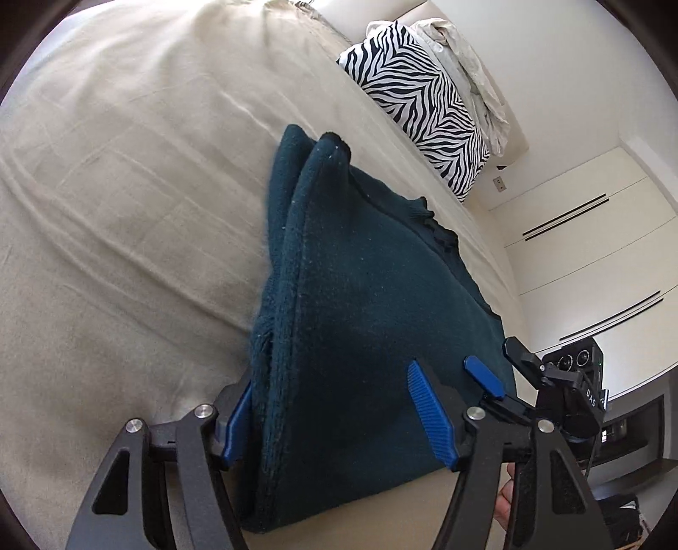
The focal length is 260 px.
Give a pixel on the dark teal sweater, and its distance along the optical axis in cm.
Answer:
(365, 305), 15.1 cm

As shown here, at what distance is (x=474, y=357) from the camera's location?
0.741 ft

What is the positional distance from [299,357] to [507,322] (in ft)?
2.284

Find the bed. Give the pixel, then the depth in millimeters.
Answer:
(127, 212), 80 millimeters

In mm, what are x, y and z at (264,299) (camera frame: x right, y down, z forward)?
(-35, 4, 120)

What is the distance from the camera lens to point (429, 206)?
39.0 cm

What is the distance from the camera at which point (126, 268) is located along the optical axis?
75mm

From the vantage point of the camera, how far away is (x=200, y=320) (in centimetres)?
9.5

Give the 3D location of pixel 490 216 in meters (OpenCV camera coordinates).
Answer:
(0.905, -0.446, 1.323)

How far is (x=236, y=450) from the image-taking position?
0.061m

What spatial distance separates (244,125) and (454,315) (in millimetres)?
257

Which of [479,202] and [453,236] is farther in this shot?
[479,202]

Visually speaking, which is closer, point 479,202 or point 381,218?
point 381,218

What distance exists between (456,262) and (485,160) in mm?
679

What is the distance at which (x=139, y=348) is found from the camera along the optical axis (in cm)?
7.2

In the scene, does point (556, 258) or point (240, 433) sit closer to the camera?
point (240, 433)

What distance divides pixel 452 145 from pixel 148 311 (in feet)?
2.788

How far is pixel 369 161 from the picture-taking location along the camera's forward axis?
0.924 ft

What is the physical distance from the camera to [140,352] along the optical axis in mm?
72
